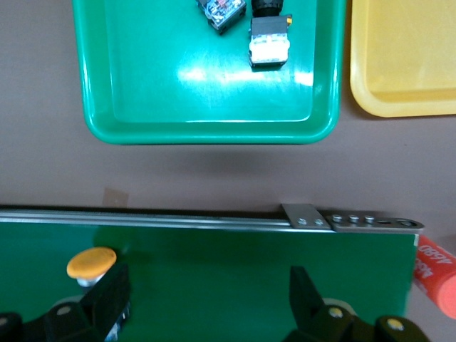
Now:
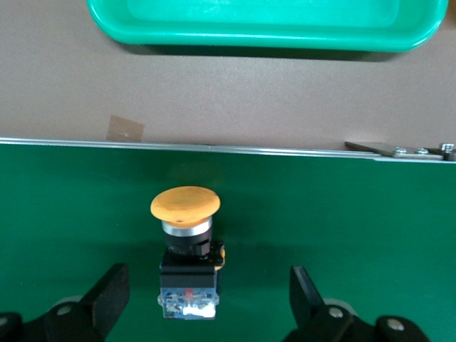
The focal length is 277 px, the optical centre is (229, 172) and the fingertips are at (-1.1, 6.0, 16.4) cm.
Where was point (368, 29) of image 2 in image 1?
[289, 124]
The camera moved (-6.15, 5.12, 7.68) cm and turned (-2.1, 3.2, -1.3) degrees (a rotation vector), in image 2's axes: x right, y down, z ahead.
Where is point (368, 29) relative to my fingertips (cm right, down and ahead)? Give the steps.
Same point in image 1: (289, 124)
Lens distortion: small
Corrected for the turn = (289, 124) rotated by (2.1, -3.2, 1.3) degrees = (275, 115)
Parallax in x = 275 - 368 = -93 px
Pixels from centre = 275 - 229 = 46 px
Depth = (focal length · move right - pixels from centre · move ahead) / parallax = (277 · (-6.15) - 46 · 7.68) / (-93) = (-1703.55 - 353.28) / (-93) = -2056.83 / (-93) = 22.1 cm
Right of the camera ≈ 11.3 cm
Down from the camera ≈ -11.6 cm
Offset = (right, down, depth) - fingertips = (11.3, -11.6, 22.1) - (-1.1, 6.0, 16.4) = (12.4, -17.6, 5.7) cm
Between the fingers? no
